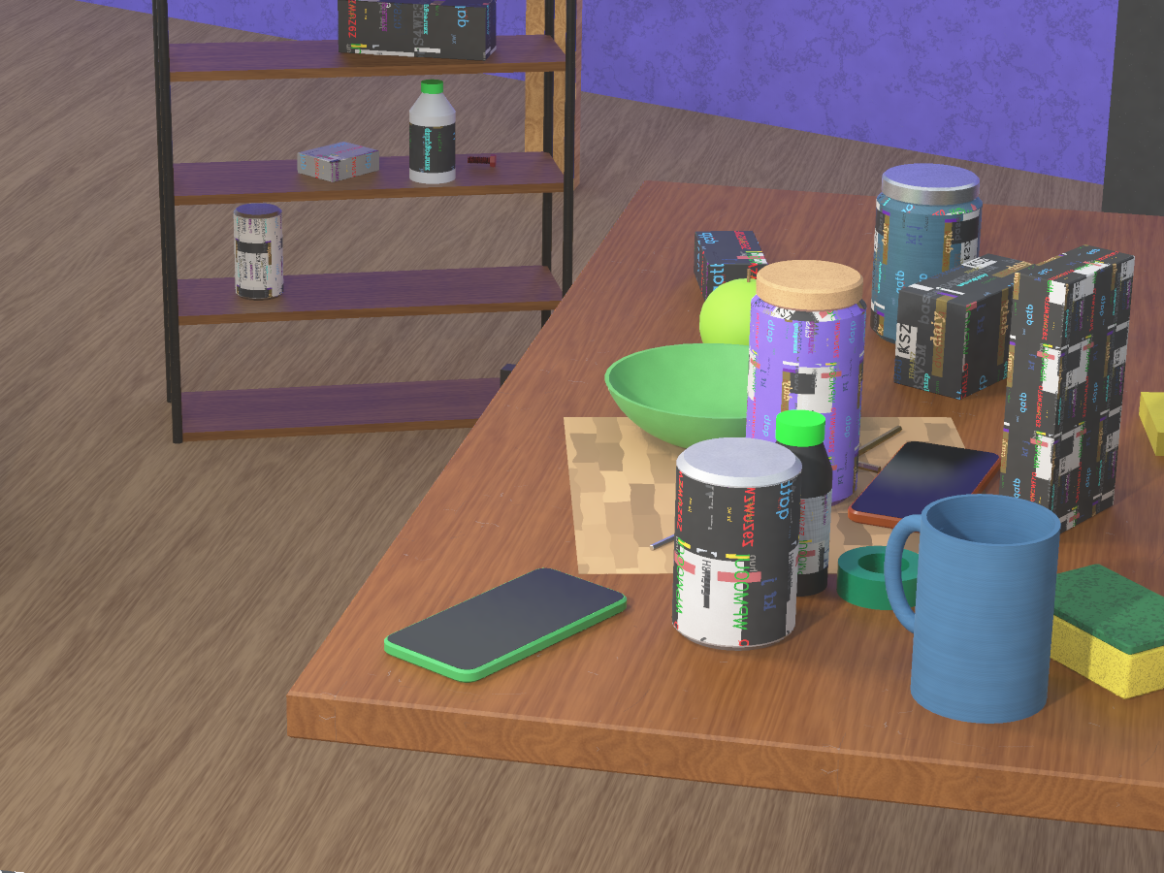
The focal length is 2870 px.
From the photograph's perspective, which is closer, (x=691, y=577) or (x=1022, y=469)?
(x=691, y=577)

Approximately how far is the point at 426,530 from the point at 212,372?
237.3 centimetres

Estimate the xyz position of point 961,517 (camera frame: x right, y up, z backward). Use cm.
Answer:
(21.8, -4.6, -164.7)

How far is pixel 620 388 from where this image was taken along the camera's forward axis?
2043mm

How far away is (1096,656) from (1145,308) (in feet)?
2.391

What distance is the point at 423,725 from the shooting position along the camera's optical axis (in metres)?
1.625

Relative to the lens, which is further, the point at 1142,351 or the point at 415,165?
the point at 415,165

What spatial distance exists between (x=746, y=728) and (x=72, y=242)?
3.363 meters

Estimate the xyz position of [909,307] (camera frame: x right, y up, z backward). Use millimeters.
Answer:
(242, 95, -2121)

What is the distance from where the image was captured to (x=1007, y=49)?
526.8 cm

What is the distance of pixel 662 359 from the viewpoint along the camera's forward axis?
6.843ft

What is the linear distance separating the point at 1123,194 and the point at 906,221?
34.42 inches

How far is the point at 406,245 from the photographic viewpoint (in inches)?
189.24

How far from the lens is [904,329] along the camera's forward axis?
2.129 m

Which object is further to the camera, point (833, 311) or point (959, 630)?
point (833, 311)

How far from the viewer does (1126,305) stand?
6.129ft

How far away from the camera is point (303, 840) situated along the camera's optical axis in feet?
9.439

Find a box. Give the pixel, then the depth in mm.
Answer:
[956, 328], 2099 mm
